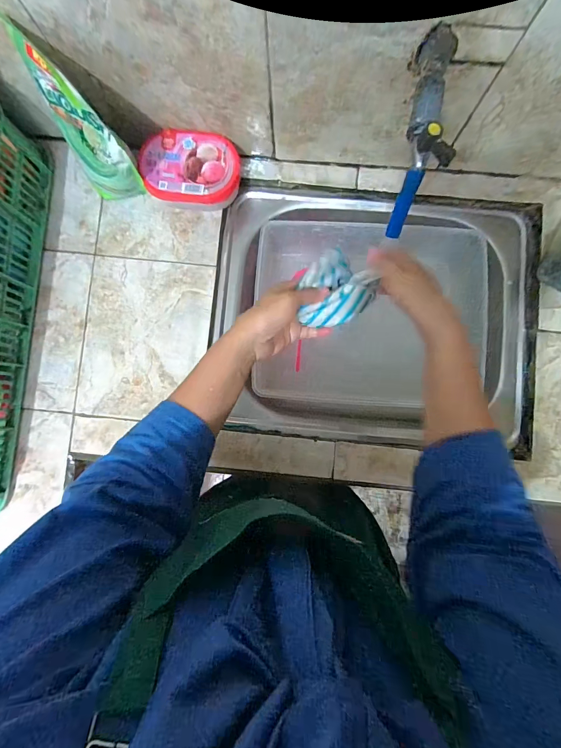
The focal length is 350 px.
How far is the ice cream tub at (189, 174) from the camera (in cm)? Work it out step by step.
Edges: (138, 169), (240, 169)
Actual size ≈ 15.7 cm
Apparent size = 240 - 138 = 102 px
Distance from the camera = focal length * actual size / apparent size = 350 * 15.7 / 102 = 53.9 cm
